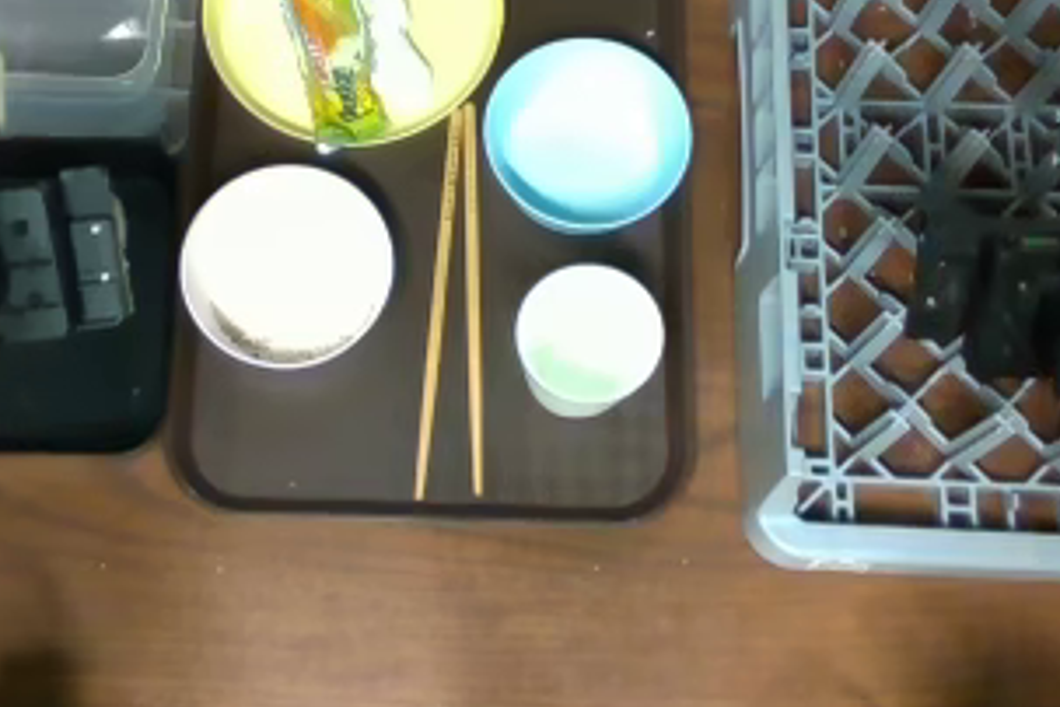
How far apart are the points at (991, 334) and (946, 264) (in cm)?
3.5
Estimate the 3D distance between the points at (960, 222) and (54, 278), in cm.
38.0
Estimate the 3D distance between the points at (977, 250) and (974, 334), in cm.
3.6
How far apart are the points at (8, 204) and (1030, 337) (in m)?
0.432
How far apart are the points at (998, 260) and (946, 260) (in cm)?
2.8
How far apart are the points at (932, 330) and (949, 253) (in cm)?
4.5
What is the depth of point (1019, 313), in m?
0.674
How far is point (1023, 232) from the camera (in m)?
0.669
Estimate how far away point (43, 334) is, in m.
0.658
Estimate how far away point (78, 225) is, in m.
0.667
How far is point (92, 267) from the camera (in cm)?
67.0
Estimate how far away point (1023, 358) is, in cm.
68.6
